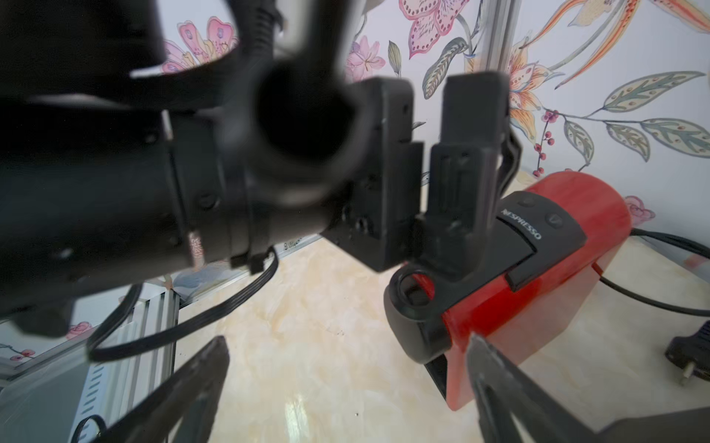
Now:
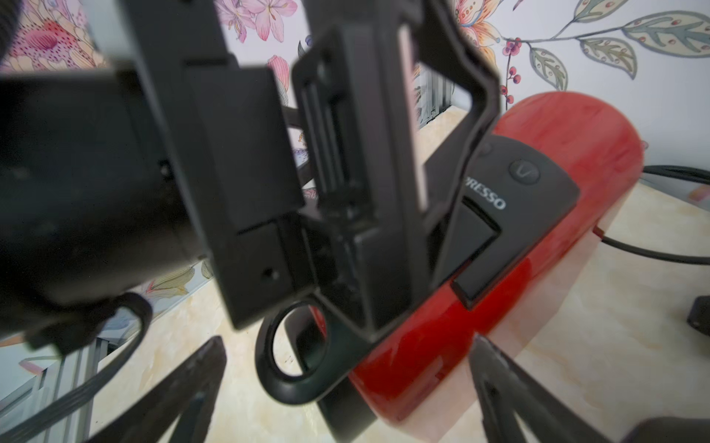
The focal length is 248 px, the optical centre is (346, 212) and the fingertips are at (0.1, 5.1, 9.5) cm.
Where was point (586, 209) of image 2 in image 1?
[589, 250]
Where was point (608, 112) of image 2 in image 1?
[611, 192]
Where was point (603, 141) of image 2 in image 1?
[606, 210]
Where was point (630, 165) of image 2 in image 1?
[623, 228]
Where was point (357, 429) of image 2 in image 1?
[441, 346]
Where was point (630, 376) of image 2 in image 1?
[615, 387]
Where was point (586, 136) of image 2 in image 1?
[595, 205]
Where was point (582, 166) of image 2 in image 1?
[590, 223]
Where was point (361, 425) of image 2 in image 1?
[441, 346]
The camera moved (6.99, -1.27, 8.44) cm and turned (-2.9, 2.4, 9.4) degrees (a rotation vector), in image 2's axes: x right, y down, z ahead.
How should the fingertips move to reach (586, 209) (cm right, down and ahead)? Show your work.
Match in image 1: (589, 250)
Lens distortion: small
With the camera's turn undone = (589, 250) rotated by (2.9, -2.4, -9.4) degrees = (571, 198)
Shift in x = 571 - 586 = -15 px
Pixels from centre = 571 - 346 = 225 px
Depth = (focal length × move right - pixels from centre × move ahead) / shift = (248 × 6.99 - 225 × 8.44) / (-15) = (1733.52 - 1899) / (-15) = -165.48 / (-15) = 11.0 cm
Right of the camera = (x - centre x) × depth / focal length = (586 - 346) × 11.0 / 248 = 10.6 cm
Down from the camera = (y - centre y) × depth / focal length = (209 - 212) × 11.0 / 248 = -0.1 cm
From the fingertips = (right, down, depth) - fingertips = (10.6, -0.1, 11.0) - (0.1, 5.1, 9.5) = (10.5, -5.2, 1.5) cm
Between the fingers? no
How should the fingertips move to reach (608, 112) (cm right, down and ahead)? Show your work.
Match in image 1: (611, 192)
Lens distortion: small, but non-square pixels can throw off triangulation
Depth ≈ 12.2 cm
Right of the camera ≈ 12.9 cm
Down from the camera ≈ -4.6 cm
From the fingertips = (right, down, depth) - fingertips = (12.9, -4.6, 12.2) - (0.1, 5.1, 9.5) = (12.8, -9.7, 2.7) cm
Between the fingers? no
